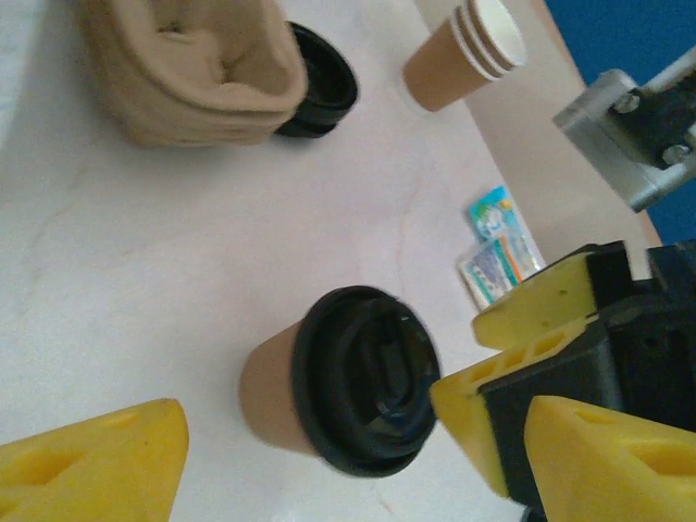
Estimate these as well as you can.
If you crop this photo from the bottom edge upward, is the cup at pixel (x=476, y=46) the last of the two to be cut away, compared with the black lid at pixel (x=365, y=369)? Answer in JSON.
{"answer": "yes"}
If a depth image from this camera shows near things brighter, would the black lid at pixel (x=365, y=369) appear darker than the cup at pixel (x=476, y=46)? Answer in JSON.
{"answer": "no"}
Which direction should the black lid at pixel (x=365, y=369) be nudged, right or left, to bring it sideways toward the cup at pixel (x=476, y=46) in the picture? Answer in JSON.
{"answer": "right"}
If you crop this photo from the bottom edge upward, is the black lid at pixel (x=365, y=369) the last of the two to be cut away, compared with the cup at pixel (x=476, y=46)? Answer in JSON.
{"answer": "no"}
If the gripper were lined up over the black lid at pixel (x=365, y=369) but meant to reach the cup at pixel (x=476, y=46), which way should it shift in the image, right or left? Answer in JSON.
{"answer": "right"}
